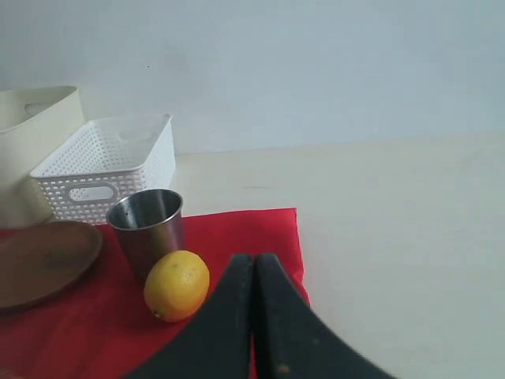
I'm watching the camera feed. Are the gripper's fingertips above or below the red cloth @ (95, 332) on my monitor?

above

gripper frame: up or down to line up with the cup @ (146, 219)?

down

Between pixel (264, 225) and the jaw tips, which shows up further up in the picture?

pixel (264, 225)

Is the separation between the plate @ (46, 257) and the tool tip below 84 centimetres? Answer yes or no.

yes

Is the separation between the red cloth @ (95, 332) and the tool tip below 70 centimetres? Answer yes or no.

yes

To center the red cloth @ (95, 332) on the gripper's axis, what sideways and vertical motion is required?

left: 14.2 centimetres / down: 18.9 centimetres

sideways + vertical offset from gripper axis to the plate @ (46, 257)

left: 23.7 centimetres / down: 17.7 centimetres

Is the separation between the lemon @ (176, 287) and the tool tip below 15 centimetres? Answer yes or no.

no

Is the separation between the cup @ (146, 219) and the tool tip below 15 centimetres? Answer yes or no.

no

